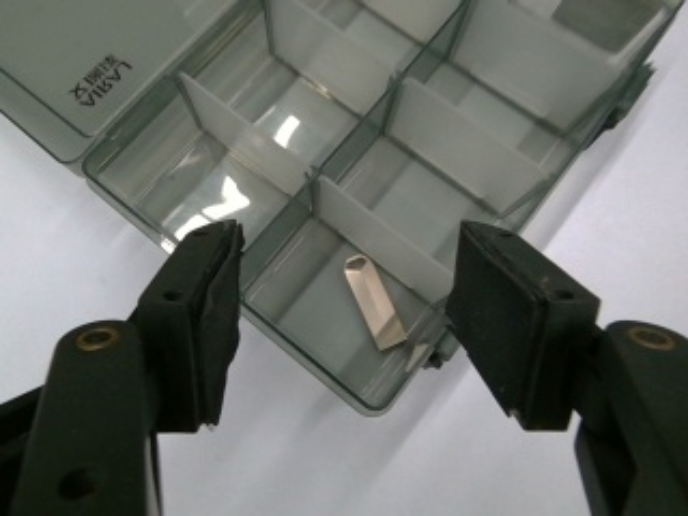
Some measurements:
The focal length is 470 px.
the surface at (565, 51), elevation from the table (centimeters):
4.0
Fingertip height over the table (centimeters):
7.4
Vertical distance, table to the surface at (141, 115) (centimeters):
3.5
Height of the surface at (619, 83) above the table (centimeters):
4.1
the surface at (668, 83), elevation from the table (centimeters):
0.0
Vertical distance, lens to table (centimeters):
18.5
